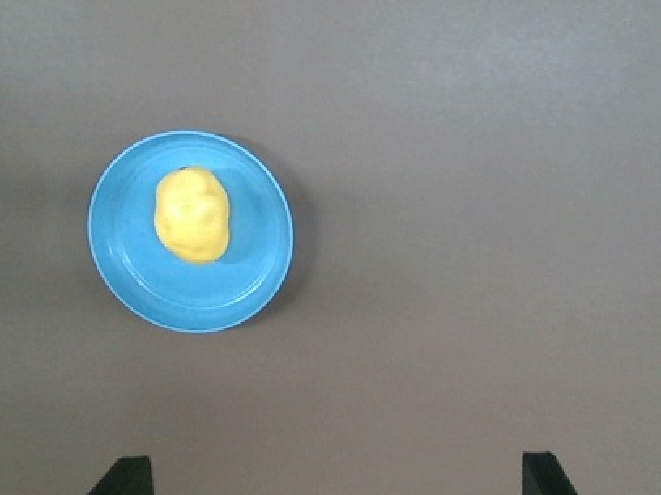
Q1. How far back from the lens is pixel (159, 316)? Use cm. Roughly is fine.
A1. Its depth is about 63 cm.

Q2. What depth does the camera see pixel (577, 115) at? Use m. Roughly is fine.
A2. The camera is 0.57 m from pixel (577, 115).

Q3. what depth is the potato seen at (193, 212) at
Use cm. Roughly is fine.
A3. Depth: 57 cm.

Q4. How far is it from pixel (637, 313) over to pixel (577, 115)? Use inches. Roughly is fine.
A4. Roughly 8 in in a straight line.

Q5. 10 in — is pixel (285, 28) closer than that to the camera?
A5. No.

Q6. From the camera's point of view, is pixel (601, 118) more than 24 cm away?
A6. Yes.

